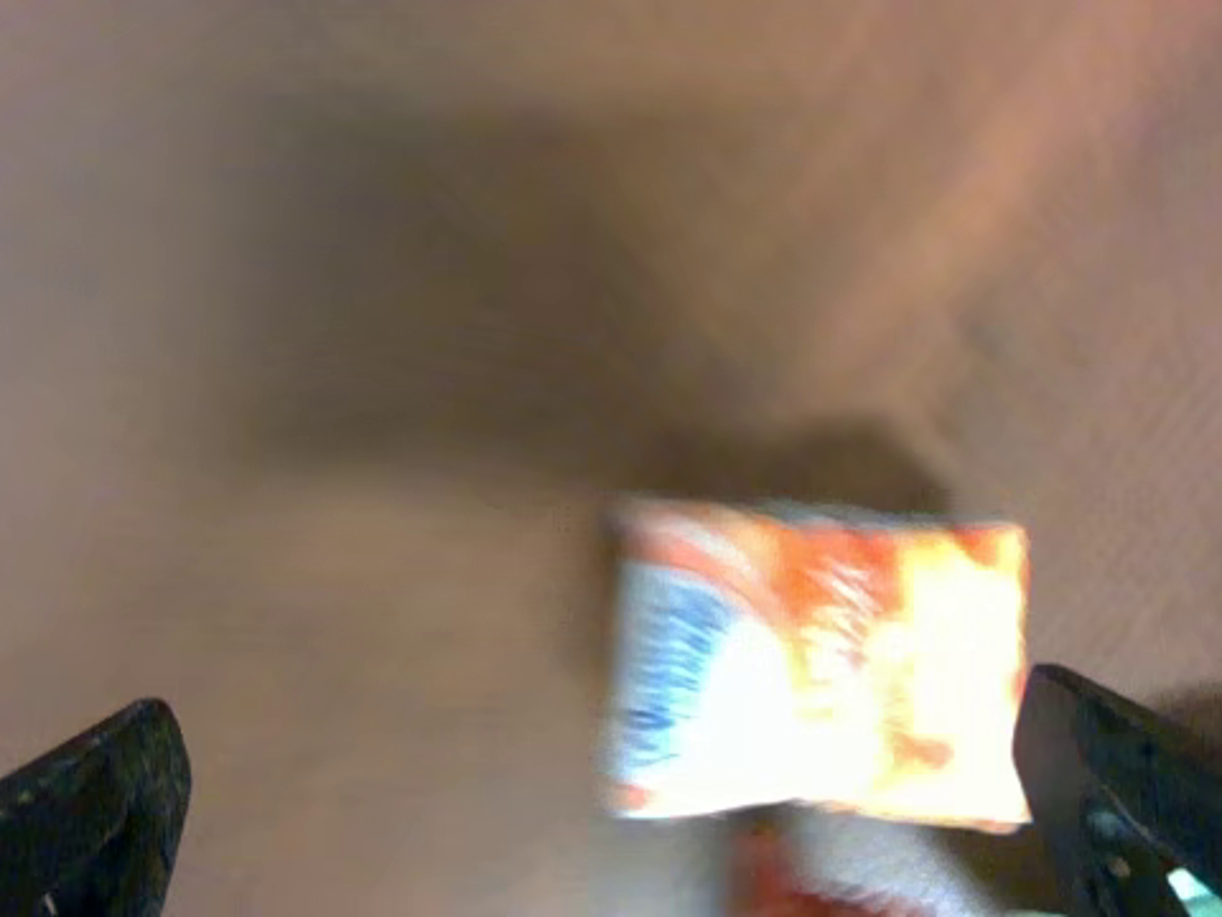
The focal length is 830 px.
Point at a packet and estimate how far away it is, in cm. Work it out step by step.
Pixel: (823, 622)
Endpoints: (617, 657), (1024, 671)
Size in pixels = sqrt((1024 - 617)^2 + (671 - 657)^2) = 407 px
True size ≈ 7.0 cm
Depth = focal length * true size / size in pixels = 830 * 7.0 / 407 = 14.3 cm
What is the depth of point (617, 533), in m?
0.175
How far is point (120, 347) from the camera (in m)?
0.185
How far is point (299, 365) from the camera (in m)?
0.182
